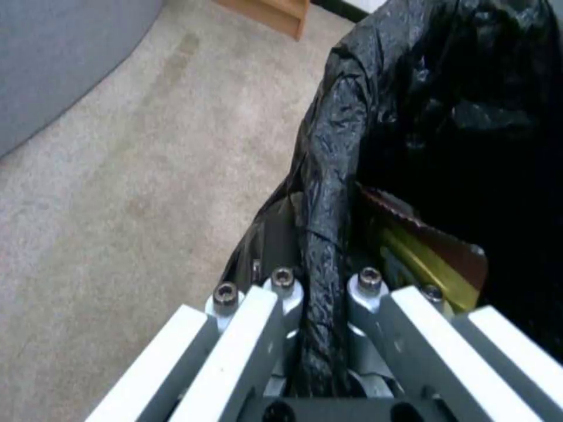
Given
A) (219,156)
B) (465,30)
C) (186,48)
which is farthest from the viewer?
(186,48)

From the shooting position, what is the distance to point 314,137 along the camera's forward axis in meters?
0.119

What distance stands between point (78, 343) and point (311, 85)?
0.714 metres

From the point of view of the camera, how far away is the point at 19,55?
413 mm

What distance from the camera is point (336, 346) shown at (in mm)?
90

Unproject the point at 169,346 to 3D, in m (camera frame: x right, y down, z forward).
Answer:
(-0.029, 0.026, 0.073)

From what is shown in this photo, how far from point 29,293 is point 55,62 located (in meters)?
0.291

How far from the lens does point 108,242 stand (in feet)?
1.386

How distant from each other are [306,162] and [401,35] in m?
0.074

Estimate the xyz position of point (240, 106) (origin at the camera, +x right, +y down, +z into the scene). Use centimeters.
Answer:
(-10.0, -18.8, 68.6)

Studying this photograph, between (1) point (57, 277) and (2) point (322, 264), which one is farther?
(1) point (57, 277)

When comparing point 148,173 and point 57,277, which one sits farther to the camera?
point 148,173

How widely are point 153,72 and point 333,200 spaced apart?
2.202 ft

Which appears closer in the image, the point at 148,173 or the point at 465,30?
the point at 465,30

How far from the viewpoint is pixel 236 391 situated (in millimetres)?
62

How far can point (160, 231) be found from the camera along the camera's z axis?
457 mm

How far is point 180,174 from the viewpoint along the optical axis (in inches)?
20.75

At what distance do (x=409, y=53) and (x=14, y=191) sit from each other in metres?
0.538

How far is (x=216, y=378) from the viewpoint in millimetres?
63

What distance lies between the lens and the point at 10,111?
426 millimetres

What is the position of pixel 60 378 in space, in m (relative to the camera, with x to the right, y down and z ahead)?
(-0.256, 0.145, 0.326)

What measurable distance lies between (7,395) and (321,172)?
1.315 ft

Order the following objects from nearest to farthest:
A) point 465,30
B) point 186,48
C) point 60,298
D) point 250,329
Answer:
point 250,329
point 465,30
point 60,298
point 186,48
